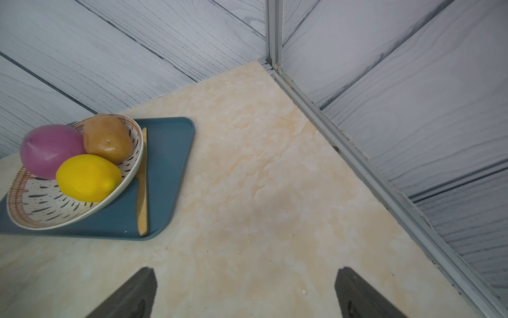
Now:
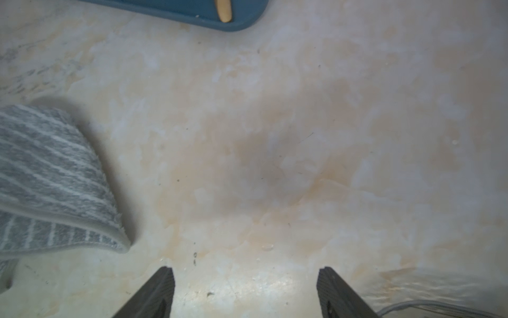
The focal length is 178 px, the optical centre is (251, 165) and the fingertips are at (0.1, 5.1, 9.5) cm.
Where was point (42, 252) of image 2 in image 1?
out of view
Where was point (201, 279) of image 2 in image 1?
out of view
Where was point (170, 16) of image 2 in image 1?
[105, 237]
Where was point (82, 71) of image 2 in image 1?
[24, 292]
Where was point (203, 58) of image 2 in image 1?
[127, 260]
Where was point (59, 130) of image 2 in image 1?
out of view
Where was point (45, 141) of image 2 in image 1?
out of view
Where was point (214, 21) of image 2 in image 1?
[135, 237]
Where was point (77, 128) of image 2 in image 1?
out of view
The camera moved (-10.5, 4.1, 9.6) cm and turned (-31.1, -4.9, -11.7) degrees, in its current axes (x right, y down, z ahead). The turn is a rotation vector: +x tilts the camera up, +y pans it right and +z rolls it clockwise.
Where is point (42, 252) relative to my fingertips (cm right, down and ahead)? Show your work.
Match in image 1: out of view, so can't triangulate
Depth ≈ 17.4 cm
Right of the camera ≈ -20.5 cm
Down from the camera ≈ 7.8 cm
Offset = (right, down, depth) - fingertips = (-20.5, 7.8, 17.4) - (0.1, 5.1, 9.5) = (-20.6, 2.7, 7.9) cm
Would the fingertips close on that exact spot? no
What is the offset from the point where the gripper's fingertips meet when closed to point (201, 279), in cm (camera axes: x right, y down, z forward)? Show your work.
Match in image 1: out of view, so can't triangulate
Depth ≈ 16.7 cm
Right of the camera ≈ -4.7 cm
Down from the camera ≈ 9.9 cm
Offset = (right, down, depth) - fingertips = (-4.7, 9.9, 16.7) - (0.1, 5.1, 9.5) = (-4.8, 4.8, 7.2) cm
Would the fingertips close on that exact spot? no
